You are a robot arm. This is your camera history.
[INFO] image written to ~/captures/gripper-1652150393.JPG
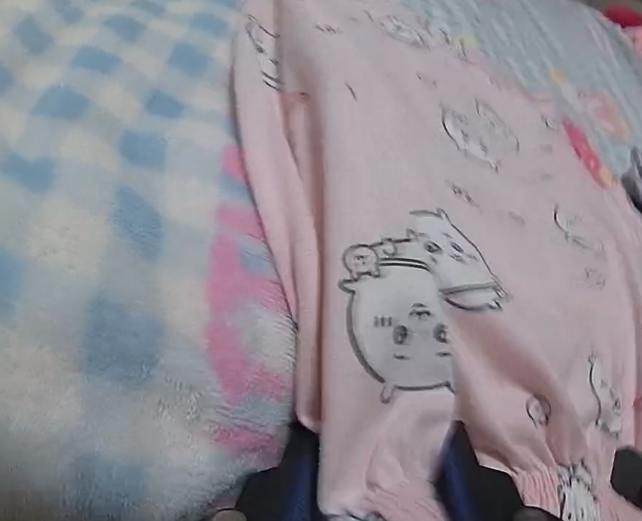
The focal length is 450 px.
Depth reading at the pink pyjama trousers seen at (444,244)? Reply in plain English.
Relative to the camera, the pink pyjama trousers seen at (444,244) sits at a depth of 14 cm.

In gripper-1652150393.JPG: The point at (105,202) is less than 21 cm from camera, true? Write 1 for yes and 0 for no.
1

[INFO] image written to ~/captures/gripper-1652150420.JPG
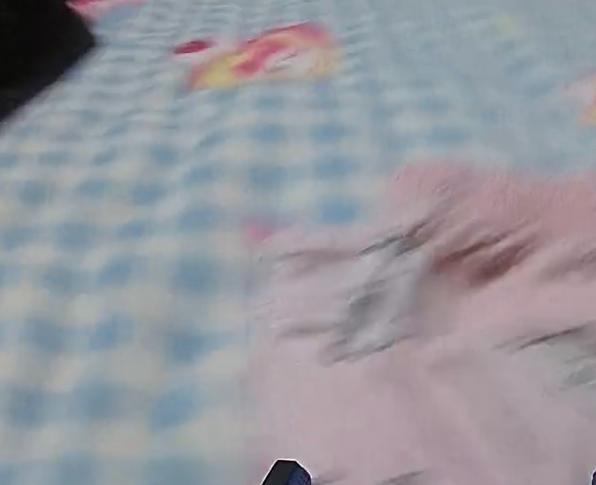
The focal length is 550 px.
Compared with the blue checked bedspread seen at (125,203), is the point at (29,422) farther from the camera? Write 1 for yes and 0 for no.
0

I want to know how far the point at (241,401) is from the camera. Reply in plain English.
Measured from the camera, the point at (241,401) is 15 cm away.

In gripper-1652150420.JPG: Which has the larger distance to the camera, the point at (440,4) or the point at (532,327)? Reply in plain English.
Of the point at (440,4) and the point at (532,327), the more remote from the camera is the point at (440,4).

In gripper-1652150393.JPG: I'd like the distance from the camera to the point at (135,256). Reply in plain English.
The point at (135,256) has a depth from the camera of 9 cm.

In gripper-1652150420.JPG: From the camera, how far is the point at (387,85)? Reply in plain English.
From where the picture was taken, the point at (387,85) is about 29 cm away.

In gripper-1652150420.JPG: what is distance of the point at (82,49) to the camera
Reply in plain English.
The range from the camera to the point at (82,49) is 40 cm.

